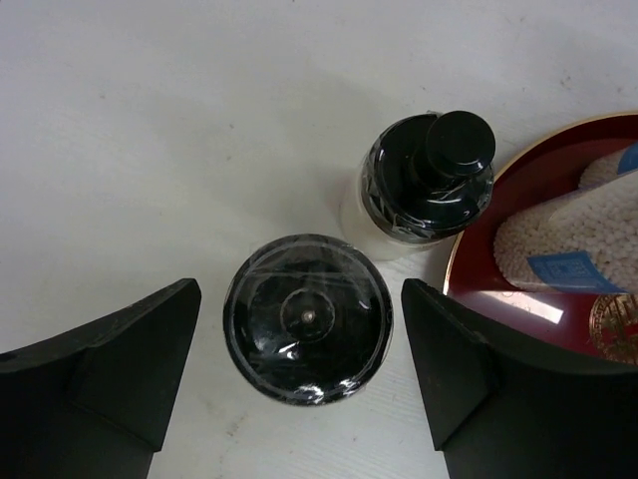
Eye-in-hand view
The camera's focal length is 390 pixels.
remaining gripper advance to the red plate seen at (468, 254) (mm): 86
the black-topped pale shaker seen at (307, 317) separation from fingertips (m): 0.013
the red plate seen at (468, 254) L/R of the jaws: right
